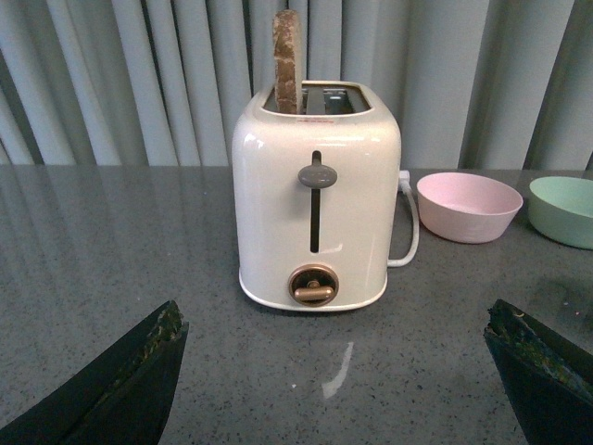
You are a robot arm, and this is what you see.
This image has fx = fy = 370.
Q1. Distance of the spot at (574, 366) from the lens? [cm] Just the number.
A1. 7.3

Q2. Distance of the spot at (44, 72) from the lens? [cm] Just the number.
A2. 58.4

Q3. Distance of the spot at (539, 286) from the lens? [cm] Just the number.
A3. 35.1

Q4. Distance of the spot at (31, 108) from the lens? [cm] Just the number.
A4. 59.7

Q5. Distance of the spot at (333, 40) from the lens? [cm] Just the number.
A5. 52.3

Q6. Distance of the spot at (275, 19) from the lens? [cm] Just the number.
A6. 28.9

